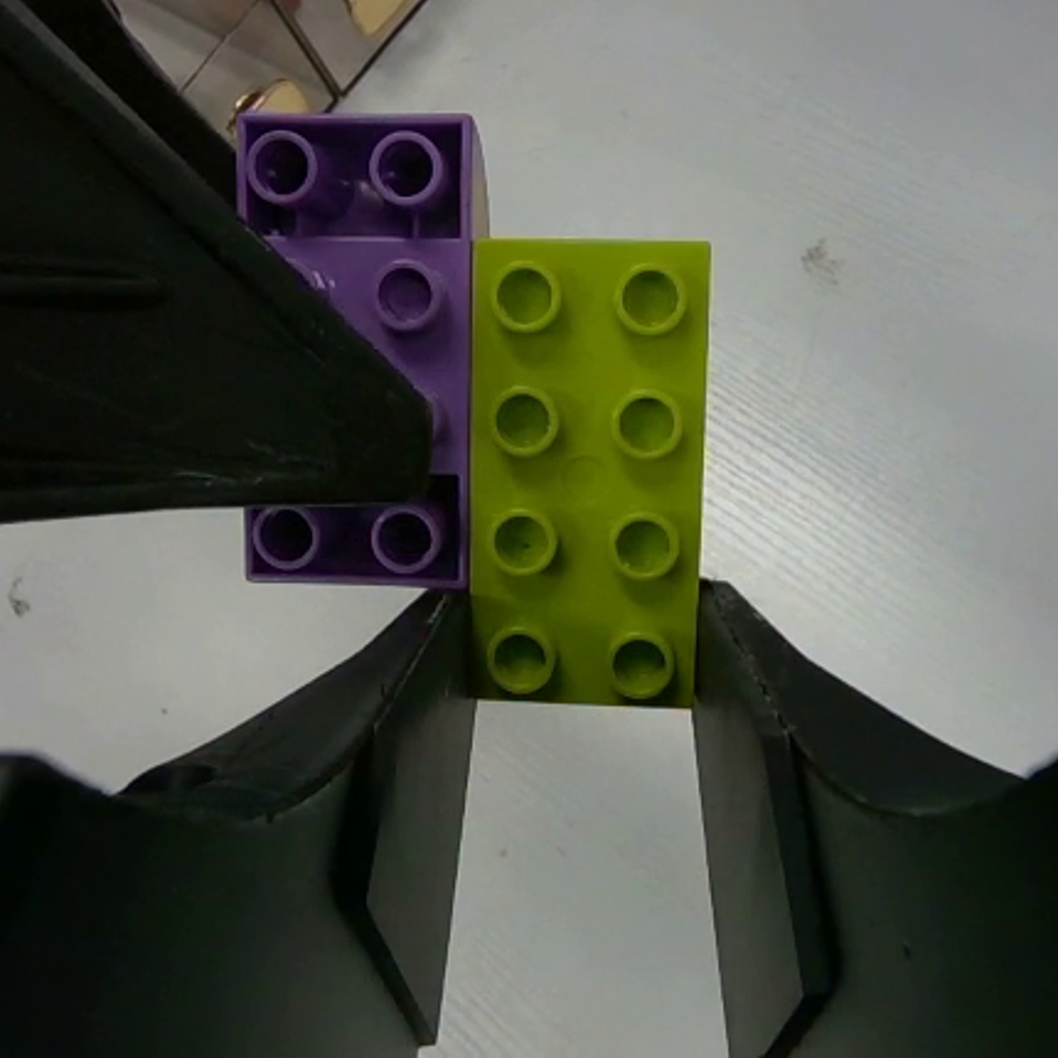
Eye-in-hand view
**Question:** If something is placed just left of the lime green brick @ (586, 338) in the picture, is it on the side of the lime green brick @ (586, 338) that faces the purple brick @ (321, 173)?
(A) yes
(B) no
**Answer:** A

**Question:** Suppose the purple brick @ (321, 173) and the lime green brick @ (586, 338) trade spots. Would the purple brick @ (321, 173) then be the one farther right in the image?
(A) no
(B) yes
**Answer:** B

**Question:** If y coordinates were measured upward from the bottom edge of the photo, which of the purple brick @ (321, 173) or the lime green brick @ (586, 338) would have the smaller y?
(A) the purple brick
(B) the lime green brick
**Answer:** B

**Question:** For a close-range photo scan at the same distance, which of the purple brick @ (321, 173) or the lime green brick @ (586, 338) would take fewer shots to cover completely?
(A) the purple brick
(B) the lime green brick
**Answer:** A

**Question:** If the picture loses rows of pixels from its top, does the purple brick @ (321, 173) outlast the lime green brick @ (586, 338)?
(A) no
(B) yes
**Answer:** A

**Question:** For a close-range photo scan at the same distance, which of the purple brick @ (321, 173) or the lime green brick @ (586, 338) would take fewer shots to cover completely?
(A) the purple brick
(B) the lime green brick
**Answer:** A

